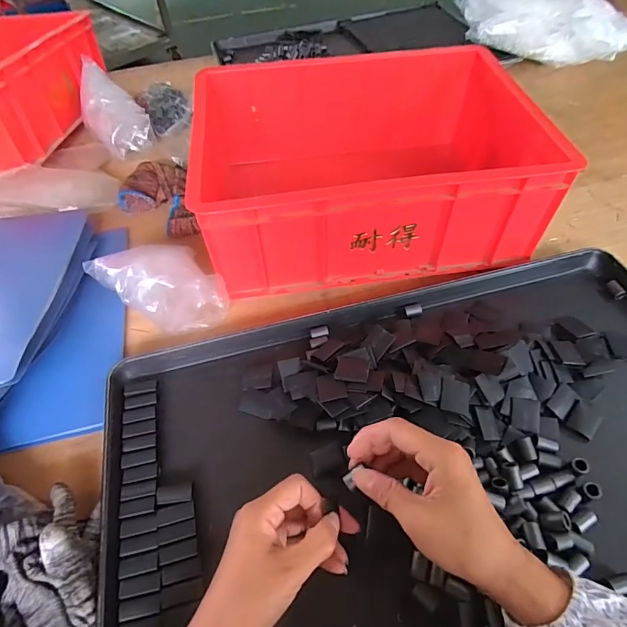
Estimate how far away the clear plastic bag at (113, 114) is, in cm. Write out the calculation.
Opposite edges: (81, 59), (155, 140)
Actual span ≈ 18.9 cm
Span in pixels = √((155 - 81)² + (140 - 59)²) = 110 px
Focal length ≈ 430 px
Distance = focal length · actual span / span in pixels = 430 · 18.9 / 110 = 73.9 cm
